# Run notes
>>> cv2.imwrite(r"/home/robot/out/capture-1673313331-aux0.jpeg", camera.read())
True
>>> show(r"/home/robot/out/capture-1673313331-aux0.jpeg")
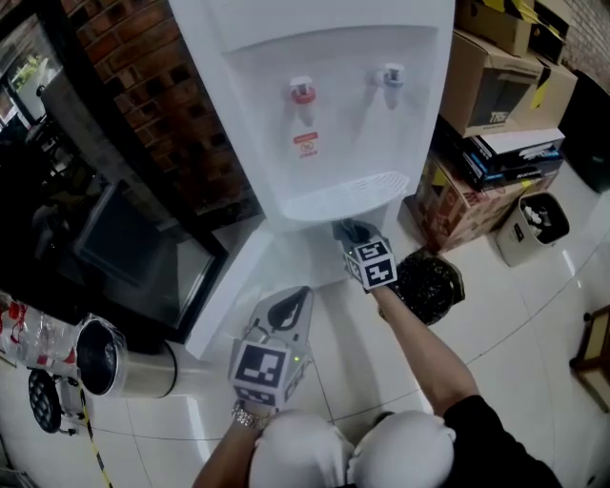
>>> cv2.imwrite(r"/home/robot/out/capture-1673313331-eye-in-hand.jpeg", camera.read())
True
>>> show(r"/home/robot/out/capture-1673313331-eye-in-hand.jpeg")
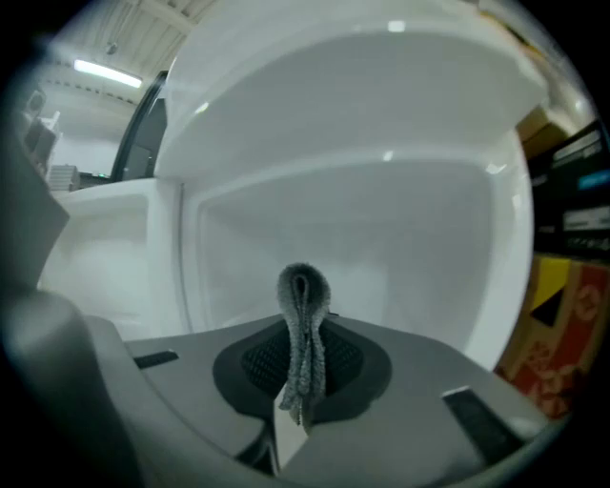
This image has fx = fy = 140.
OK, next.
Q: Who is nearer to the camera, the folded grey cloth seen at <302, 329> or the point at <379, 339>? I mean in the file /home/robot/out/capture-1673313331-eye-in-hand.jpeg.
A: the point at <379, 339>
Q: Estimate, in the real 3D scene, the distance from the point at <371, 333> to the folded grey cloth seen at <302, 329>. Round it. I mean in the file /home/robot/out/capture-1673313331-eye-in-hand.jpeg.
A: 0.04 m
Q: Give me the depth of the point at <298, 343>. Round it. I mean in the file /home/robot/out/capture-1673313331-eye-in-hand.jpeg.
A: 0.08 m
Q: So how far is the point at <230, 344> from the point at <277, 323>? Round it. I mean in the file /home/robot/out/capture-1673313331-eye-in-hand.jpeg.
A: 0.03 m
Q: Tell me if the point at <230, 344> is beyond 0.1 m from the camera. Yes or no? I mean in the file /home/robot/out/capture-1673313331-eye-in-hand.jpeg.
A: no
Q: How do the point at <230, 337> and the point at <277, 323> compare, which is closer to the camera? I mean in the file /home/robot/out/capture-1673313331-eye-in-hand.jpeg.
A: the point at <230, 337>
